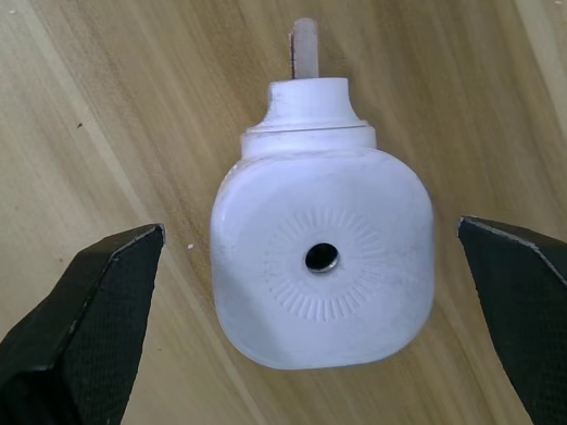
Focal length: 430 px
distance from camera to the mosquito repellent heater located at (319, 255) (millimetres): 93
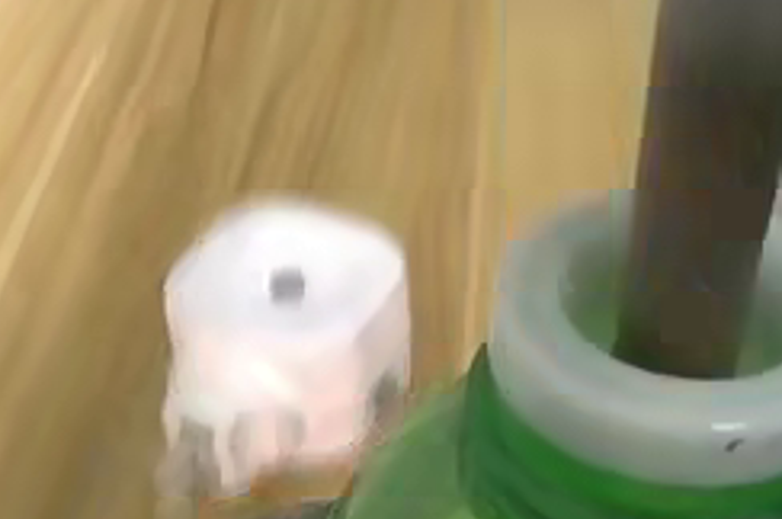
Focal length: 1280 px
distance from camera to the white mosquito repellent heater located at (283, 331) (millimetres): 309
